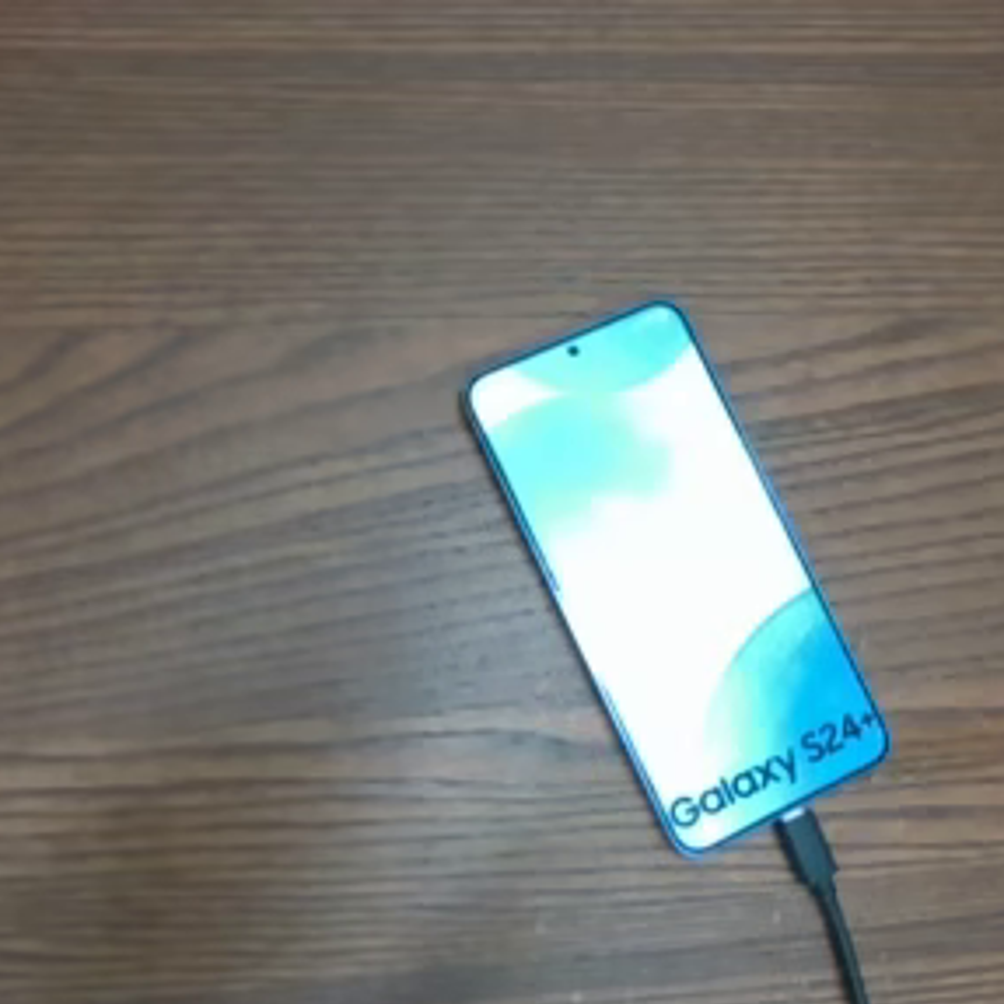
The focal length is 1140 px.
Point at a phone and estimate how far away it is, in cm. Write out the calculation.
Position in the image: (648, 508)
Edges: (566, 342), (790, 809)
Apparent size = √((790 − 566)² + (809 − 342)²) = 518 px
Real size ≈ 15.6 cm
Distance = focal length × real size ÷ apparent size = 1140 × 15.6 ÷ 518 = 34.3 cm
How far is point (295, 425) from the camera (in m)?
0.341
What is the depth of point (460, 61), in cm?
36.3
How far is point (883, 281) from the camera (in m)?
0.374
